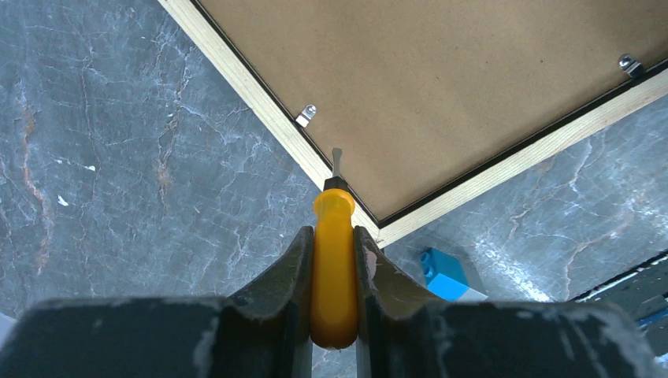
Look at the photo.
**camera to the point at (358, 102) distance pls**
Roughly 22.1 cm from the viewpoint.

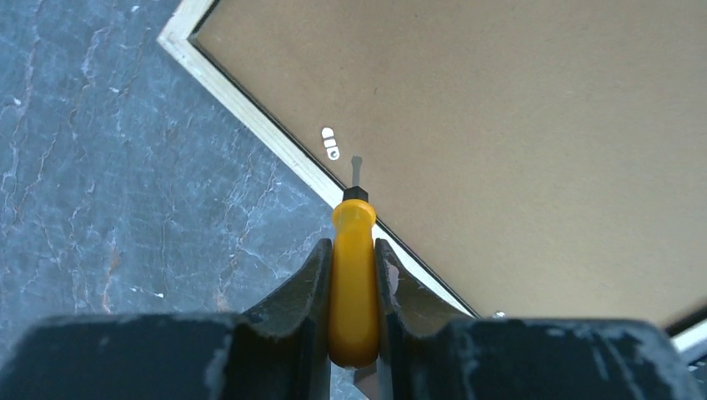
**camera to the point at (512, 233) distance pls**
Roughly 27.0 cm from the viewpoint.

